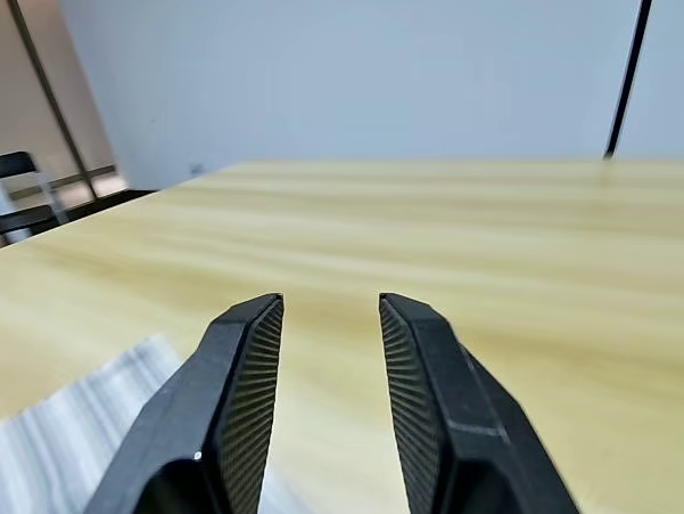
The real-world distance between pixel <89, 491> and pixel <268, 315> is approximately 20.6 cm.
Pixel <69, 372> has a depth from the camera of 28.3 cm.
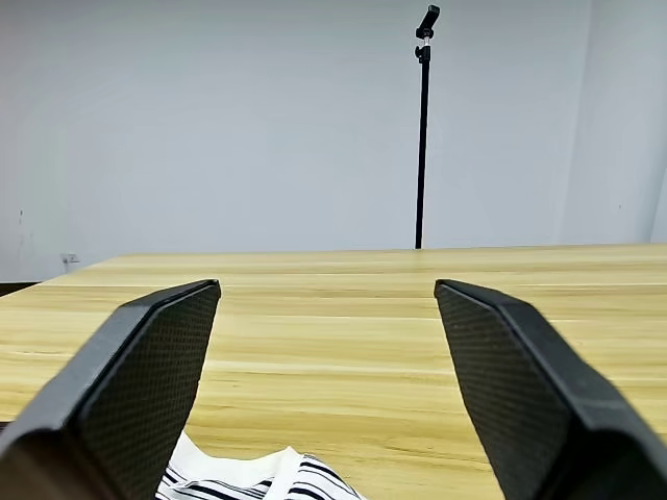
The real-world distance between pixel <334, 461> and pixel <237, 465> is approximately 7.5 cm.
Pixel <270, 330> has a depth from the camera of 45.6 cm.
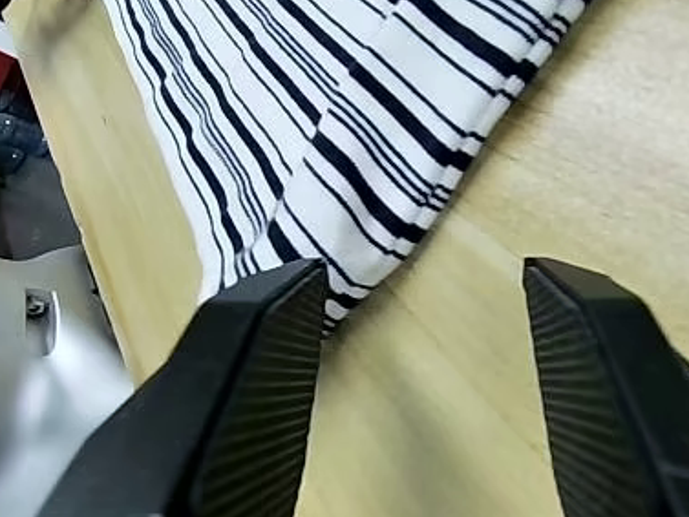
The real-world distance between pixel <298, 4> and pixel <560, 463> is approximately 16.8 cm.
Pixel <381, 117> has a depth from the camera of 14.0 cm.
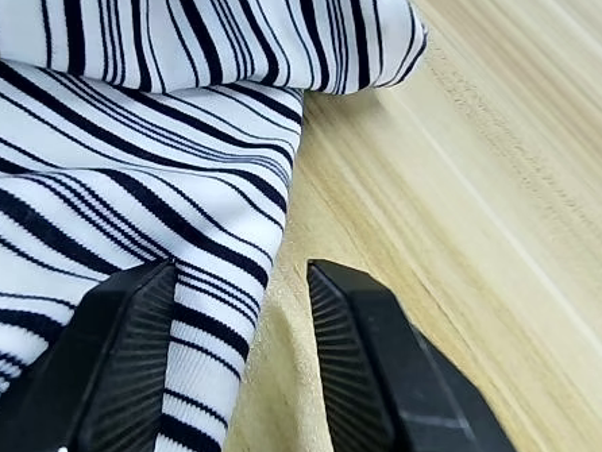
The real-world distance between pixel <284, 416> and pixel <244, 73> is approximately 10.9 cm.
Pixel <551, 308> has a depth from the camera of 15.1 cm.
